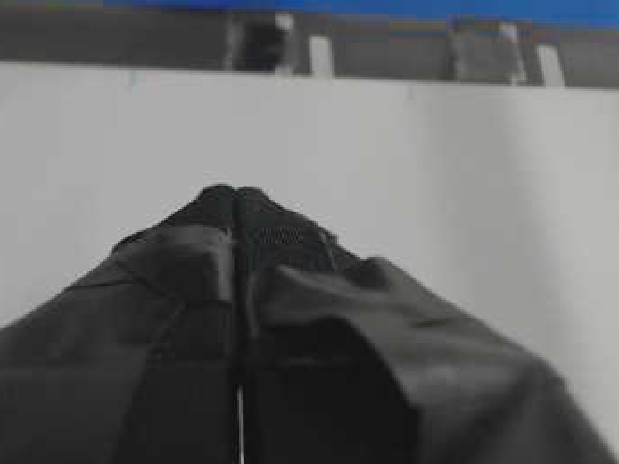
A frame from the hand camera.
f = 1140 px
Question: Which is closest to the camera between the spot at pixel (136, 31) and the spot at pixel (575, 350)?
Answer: The spot at pixel (575, 350).

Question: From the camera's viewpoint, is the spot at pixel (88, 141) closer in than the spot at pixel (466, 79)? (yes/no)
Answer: Yes.

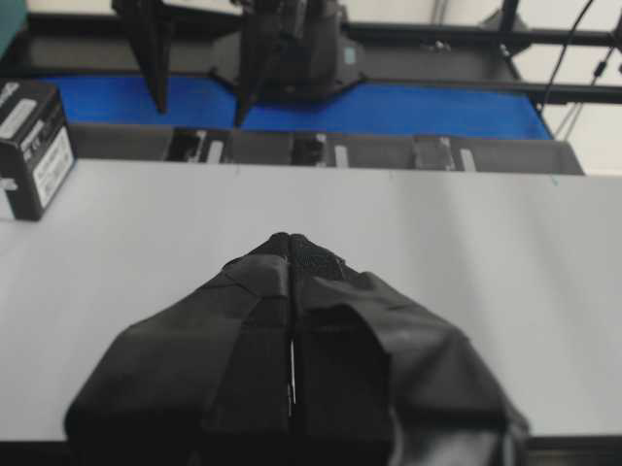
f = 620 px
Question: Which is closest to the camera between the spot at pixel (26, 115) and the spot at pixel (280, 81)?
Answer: The spot at pixel (26, 115).

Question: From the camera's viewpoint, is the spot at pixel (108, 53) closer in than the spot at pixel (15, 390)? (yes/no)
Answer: No.

